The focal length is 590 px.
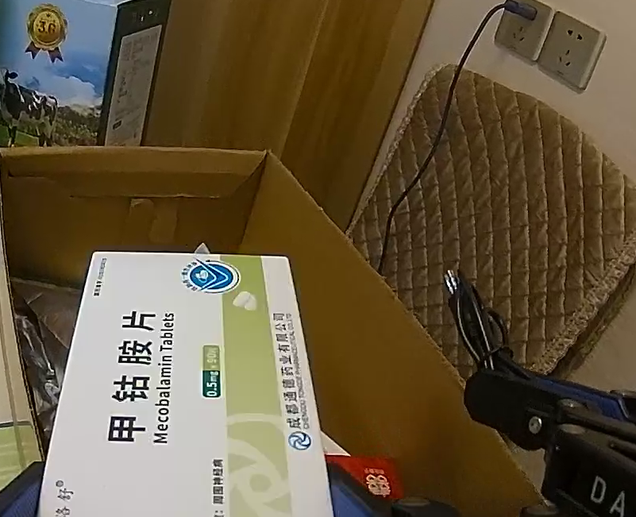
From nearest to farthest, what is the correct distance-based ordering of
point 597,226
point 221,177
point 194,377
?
point 194,377
point 221,177
point 597,226

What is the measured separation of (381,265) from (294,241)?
1.593 ft

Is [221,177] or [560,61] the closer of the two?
[221,177]

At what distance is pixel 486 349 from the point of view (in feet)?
0.72

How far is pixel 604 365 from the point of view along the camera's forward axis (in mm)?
727

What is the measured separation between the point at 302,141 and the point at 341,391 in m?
0.61

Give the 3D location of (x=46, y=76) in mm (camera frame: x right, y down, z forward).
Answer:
(-257, -187, 523)

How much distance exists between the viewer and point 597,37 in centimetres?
69.6

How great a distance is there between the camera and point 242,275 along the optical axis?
19.7 centimetres

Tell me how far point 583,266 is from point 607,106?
0.712 feet

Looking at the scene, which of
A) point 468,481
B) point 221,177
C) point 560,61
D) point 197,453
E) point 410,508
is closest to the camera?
point 410,508

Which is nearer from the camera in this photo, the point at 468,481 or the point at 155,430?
the point at 155,430

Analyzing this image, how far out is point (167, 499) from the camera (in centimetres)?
12.4

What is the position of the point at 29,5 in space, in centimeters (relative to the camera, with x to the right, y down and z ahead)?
(-26.1, -25.5, 48.8)

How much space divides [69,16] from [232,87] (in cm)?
33.6

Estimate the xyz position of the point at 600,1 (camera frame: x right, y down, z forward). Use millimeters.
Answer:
(395, -348, 683)

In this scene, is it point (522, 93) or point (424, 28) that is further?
point (424, 28)

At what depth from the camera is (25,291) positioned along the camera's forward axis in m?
0.39

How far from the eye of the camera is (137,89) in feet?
1.98

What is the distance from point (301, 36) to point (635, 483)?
31.60 inches

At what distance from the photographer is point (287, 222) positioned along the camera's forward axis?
0.45m

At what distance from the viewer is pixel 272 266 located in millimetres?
204

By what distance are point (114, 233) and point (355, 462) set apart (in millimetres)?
253
